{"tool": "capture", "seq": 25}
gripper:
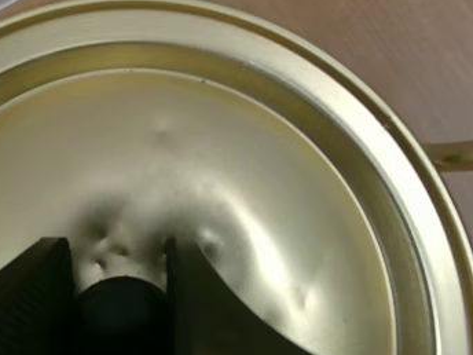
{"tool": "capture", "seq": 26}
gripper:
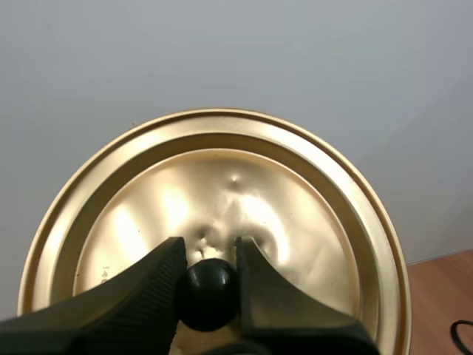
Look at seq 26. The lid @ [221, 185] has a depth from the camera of 5.8 in.
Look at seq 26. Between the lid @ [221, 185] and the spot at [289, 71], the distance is 9.6 in.
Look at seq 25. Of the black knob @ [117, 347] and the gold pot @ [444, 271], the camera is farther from the gold pot.
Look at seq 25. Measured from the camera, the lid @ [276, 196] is 5.4 in away.
